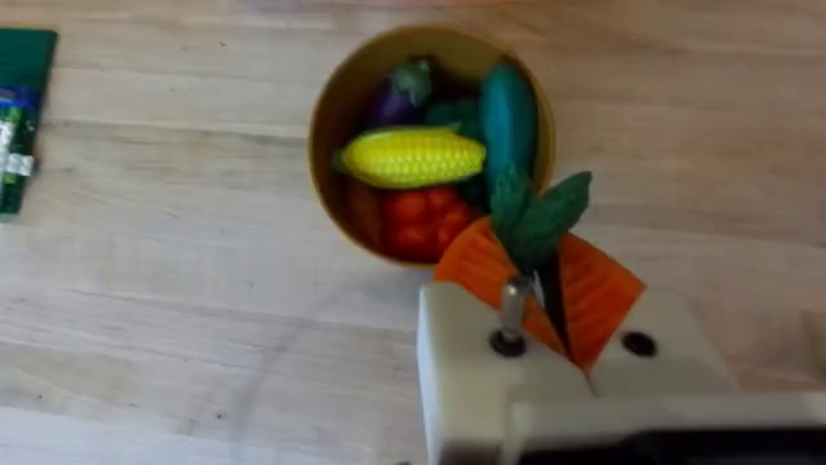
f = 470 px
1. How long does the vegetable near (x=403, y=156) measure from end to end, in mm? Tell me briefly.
At full length, the vegetable near (x=403, y=156) measures close to 91 millimetres.
